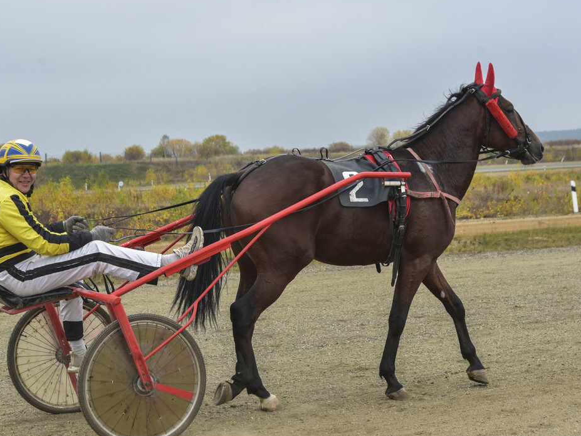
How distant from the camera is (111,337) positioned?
13.9ft

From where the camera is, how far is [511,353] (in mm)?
6341

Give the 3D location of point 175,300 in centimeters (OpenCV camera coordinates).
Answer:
(-88, 63, 514)

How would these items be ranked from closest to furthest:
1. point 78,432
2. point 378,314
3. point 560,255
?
point 78,432, point 378,314, point 560,255

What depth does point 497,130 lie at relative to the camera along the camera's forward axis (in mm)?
6028

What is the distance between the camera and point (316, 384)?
220 inches

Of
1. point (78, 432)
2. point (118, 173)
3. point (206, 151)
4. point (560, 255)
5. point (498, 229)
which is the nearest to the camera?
point (78, 432)

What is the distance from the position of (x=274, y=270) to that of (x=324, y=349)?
1.92 meters

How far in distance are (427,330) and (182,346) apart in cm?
352

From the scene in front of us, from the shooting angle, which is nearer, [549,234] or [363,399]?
[363,399]

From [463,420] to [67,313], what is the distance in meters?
2.81

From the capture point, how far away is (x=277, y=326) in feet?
24.6

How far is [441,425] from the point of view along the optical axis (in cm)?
457

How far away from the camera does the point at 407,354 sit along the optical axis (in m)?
6.40

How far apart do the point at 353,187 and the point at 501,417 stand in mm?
1914

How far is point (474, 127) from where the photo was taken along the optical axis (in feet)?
19.6

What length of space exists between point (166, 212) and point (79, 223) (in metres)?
10.2

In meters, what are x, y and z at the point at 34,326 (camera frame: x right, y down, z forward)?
(-1.91, 0.81, 4.97)

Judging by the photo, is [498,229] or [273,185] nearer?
[273,185]

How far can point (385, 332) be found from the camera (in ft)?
23.4

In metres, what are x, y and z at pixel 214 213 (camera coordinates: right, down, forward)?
(-0.59, -0.03, 5.18)

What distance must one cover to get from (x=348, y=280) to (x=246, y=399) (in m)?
4.94

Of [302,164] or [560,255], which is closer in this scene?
[302,164]
